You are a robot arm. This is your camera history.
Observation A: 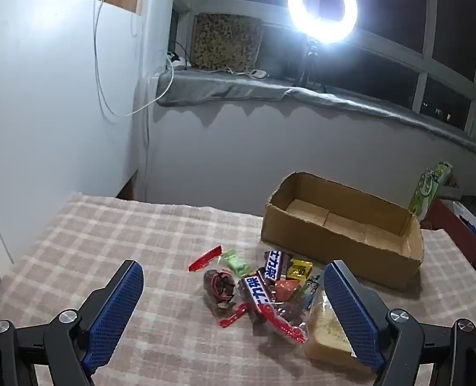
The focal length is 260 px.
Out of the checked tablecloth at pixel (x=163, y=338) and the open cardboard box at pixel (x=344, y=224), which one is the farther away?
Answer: open cardboard box
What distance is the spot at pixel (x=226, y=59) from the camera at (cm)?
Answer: 128.4
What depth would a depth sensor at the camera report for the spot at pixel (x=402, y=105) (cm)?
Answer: 147.5
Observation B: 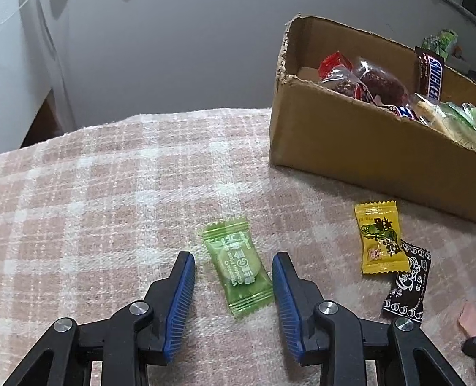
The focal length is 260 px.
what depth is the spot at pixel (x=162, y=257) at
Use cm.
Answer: 12.7
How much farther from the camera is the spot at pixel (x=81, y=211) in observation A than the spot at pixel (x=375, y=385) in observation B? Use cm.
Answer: 30.9
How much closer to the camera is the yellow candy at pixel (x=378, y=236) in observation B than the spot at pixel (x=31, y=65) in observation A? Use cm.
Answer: 12.3
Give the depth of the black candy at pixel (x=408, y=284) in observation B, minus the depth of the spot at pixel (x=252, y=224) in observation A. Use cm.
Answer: -33.1
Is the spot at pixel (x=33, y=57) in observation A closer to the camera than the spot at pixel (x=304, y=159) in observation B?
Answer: no
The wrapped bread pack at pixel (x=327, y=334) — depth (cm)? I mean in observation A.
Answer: 22.3
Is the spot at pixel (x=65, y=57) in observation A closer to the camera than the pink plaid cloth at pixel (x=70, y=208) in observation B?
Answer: no
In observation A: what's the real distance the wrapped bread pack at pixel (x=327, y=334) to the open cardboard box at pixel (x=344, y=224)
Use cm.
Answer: 28.0
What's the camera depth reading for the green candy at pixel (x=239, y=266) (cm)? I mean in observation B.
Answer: 12.1
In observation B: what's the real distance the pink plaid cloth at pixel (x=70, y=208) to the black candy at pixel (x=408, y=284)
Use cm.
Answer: 20.2
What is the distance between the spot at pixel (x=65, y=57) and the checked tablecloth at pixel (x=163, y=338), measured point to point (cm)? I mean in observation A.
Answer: 45.7
